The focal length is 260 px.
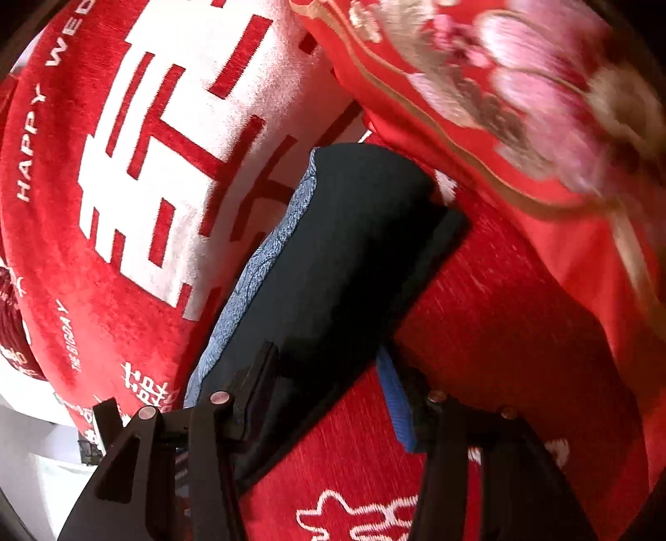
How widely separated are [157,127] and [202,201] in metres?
0.10

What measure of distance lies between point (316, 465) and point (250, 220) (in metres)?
0.25

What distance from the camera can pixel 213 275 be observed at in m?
0.29

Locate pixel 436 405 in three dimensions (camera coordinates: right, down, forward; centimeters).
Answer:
(3.6, 4.1, 7.3)

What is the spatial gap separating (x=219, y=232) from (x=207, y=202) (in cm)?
3.8

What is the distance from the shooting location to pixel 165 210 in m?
0.23

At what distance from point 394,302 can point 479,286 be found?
0.05 meters

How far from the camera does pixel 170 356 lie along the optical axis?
0.34 m

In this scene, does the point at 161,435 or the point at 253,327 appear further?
the point at 253,327

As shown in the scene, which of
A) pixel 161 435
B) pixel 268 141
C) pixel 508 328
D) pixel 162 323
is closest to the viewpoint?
pixel 161 435

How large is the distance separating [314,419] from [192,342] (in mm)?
266

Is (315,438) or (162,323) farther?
(162,323)

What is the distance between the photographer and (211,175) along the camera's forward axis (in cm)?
21.8

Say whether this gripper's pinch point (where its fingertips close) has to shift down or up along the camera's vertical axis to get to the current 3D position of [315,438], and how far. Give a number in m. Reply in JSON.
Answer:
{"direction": "down", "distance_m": 0.072}

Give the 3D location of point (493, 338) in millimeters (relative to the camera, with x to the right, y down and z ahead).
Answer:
(77, 26, 100)

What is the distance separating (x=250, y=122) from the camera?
198mm

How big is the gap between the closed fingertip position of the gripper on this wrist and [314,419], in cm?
6.6

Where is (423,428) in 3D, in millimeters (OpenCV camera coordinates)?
(30, 45, 66)

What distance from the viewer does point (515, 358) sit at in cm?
9.0

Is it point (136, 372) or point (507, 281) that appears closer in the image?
point (507, 281)

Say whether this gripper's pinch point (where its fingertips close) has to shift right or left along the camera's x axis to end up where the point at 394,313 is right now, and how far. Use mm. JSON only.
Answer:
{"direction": "right", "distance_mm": 36}

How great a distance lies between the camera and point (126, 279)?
0.880 ft

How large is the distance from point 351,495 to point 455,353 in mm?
113

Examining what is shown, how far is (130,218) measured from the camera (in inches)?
8.91

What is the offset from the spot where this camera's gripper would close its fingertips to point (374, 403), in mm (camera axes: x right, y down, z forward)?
(25, 33, 5)

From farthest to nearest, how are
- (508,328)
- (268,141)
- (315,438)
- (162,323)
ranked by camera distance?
(162,323) > (268,141) > (315,438) > (508,328)

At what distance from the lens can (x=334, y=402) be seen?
152mm
